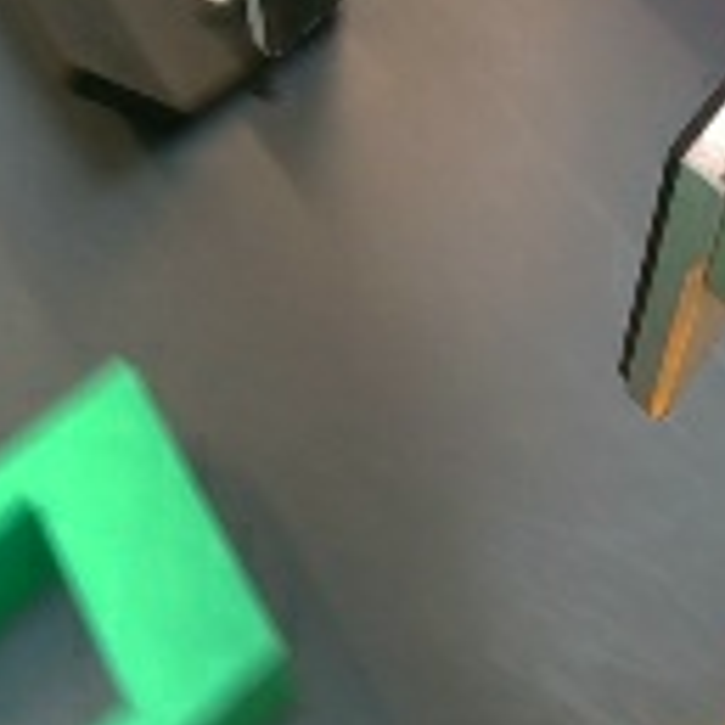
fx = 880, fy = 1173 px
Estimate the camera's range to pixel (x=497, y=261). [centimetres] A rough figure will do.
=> ~24 centimeters
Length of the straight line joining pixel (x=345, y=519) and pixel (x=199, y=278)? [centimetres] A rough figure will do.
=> ~7 centimeters
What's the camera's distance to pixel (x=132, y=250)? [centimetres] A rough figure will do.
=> ~25 centimeters
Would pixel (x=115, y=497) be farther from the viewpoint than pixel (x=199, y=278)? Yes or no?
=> no
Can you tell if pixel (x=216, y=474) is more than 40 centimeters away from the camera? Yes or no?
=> no
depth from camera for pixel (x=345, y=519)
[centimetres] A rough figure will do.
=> ~21 centimeters
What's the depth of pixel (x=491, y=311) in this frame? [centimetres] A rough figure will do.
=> ~24 centimeters
